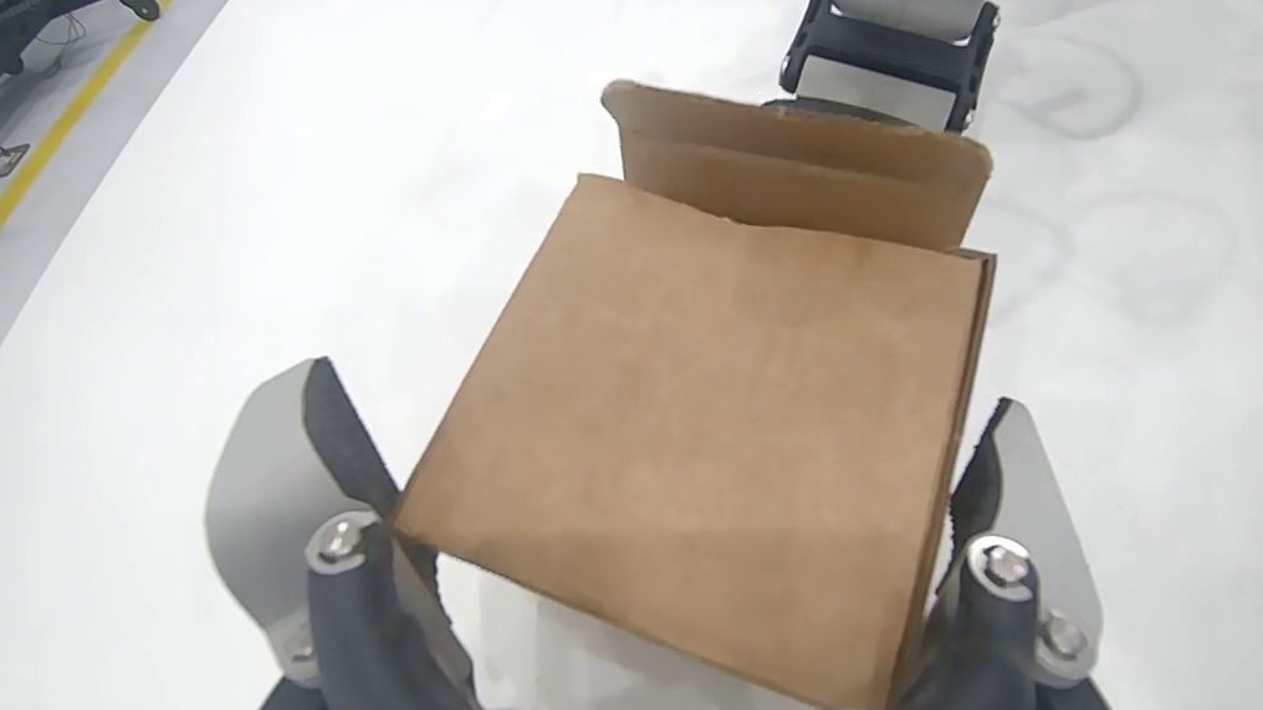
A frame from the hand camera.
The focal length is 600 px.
Query: Is the width of the cardboard at pixel [701, 430] above 5 inches?
Result: no
Query: How far does the cardboard at pixel [701, 430] lie from the point of view of this shot in inches? Just the number.
Result: 4.0
